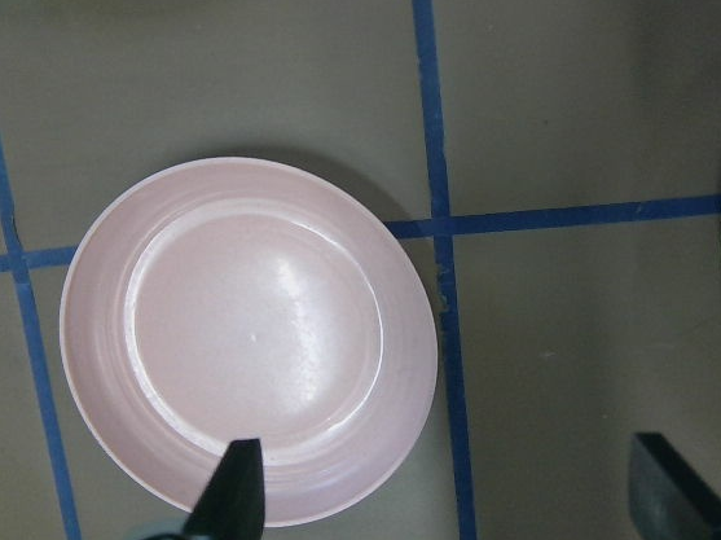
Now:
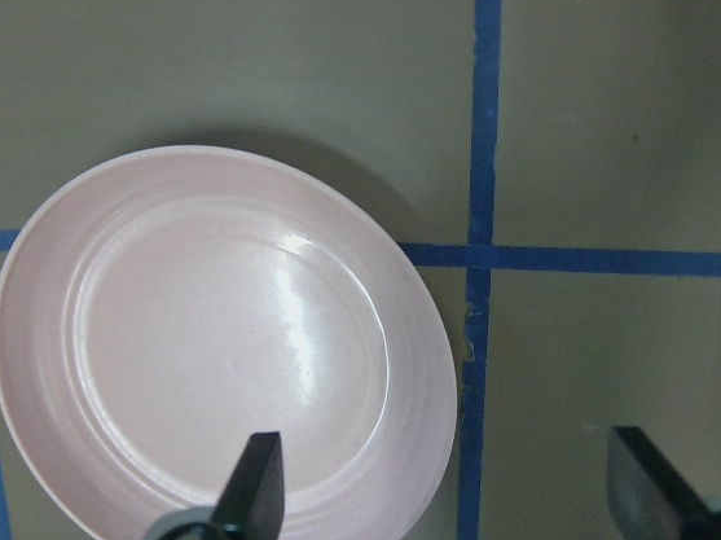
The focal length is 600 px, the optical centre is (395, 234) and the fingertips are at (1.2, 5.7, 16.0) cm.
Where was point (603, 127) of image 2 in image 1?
[522, 117]
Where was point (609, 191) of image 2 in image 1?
[532, 164]
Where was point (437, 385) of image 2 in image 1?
[422, 334]
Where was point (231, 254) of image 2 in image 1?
[248, 245]
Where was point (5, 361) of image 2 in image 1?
[72, 355]
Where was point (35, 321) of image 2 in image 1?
[95, 318]
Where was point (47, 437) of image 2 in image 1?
[109, 415]
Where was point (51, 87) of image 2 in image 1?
[95, 128]
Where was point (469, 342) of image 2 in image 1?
[442, 296]
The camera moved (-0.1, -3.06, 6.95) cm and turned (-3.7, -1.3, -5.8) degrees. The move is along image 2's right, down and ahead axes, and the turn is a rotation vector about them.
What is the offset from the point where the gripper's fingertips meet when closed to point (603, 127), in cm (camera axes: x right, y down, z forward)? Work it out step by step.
In image 1: (522, 117)
Lens distortion: small
With the camera's turn undone = (522, 117) rotated by (3.7, 1.3, 5.8) degrees = (552, 90)
Disparity in x = 552 - 603 = -51 px
Pixels from centre = 552 - 395 = 157 px
Depth = (focal length * move right - pixels from centre * move ahead) / disparity = (600 * (-0.1) - 157 * 6.95) / (-51) = (-60 - 1091.15) / (-51) = -1151.15 / (-51) = 22.6 cm
Right of the camera = (x - centre x) * depth / focal length = (603 - 395) * 22.6 / 600 = 7.8 cm
Down from the camera = (y - centre y) * depth / focal length = (127 - 234) * 22.6 / 600 = -4.0 cm
From the fingertips = (right, down, depth) - fingertips = (7.8, -4.0, 22.6) - (1.2, 5.7, 16.0) = (6.6, -9.7, 6.6) cm
Would the fingertips close on that exact spot? no
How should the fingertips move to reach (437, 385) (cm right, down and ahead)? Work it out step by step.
In image 1: (422, 334)
Lens distortion: small
With the camera's turn undone = (422, 334) rotated by (3.7, 1.3, 5.8) degrees = (427, 298)
Disparity in y = 298 - 385 = -87 px
Pixels from centre = 298 - 234 = 64 px
Depth = (focal length * move down - pixels from centre * move ahead) / disparity = (600 * (-3.06) - 64 * 6.95) / (-87) = (-1836 - 444.8) / (-87) = -2280.8 / (-87) = 26.2 cm
Right of the camera = (x - centre x) * depth / focal length = (437 - 395) * 26.2 / 600 = 1.8 cm
Down from the camera = (y - centre y) * depth / focal length = (385 - 234) * 26.2 / 600 = 6.6 cm
From the fingertips = (right, down, depth) - fingertips = (1.8, 6.6, 26.2) - (1.2, 5.7, 16.0) = (0.6, 0.9, 10.2) cm
Would the fingertips close on that exact spot? no
